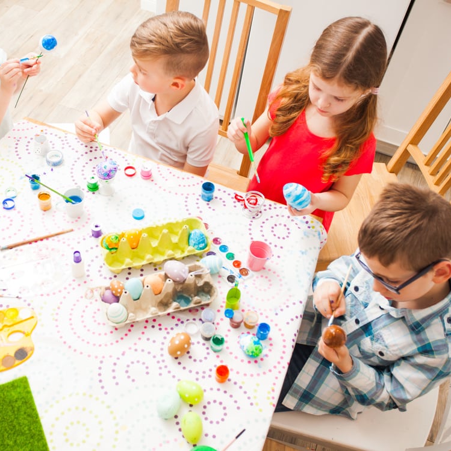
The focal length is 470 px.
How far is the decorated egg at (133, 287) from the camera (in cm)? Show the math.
Edges: (134, 277), (134, 300)
Actual size ≈ 5.8 cm
Size in the image = 300 − 277 = 23 px
Distance = focal length × actual size ÷ size in the image = 470 × 5.8 ÷ 23 = 118.5 cm
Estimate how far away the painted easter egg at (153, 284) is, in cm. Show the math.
Edges: (143, 282), (164, 282)
Actual size ≈ 5.5 cm
Size in the image = 164 − 143 = 21 px
Distance = focal length × actual size ÷ size in the image = 470 × 5.5 ÷ 21 = 123.1 cm
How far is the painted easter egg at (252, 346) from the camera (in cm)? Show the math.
Edges: (251, 334), (251, 358)
Actual size ≈ 5.9 cm
Size in the image = 358 − 334 = 24 px
Distance = focal length × actual size ÷ size in the image = 470 × 5.9 ÷ 24 = 115.5 cm
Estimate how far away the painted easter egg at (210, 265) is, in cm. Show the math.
Edges: (200, 262), (222, 262)
Actual size ≈ 6.0 cm
Size in the image = 222 − 200 = 22 px
Distance = focal length × actual size ÷ size in the image = 470 × 6.0 ÷ 22 = 128.2 cm
